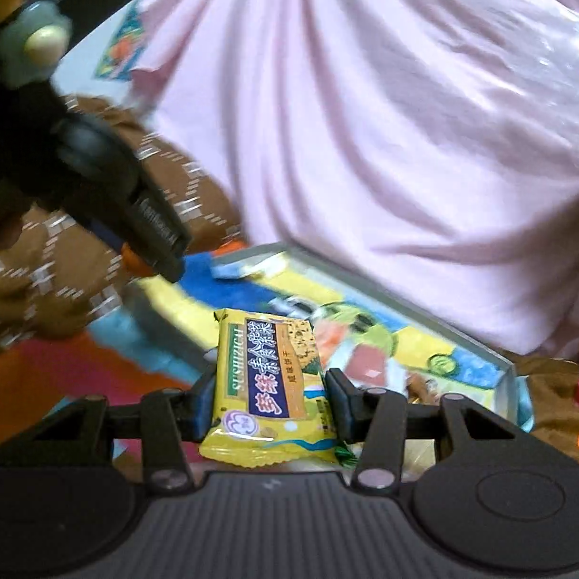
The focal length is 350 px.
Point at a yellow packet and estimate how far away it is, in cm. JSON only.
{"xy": [271, 414], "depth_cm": 11.3}
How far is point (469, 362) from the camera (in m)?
0.361
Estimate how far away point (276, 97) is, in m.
0.502
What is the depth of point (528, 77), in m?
0.362
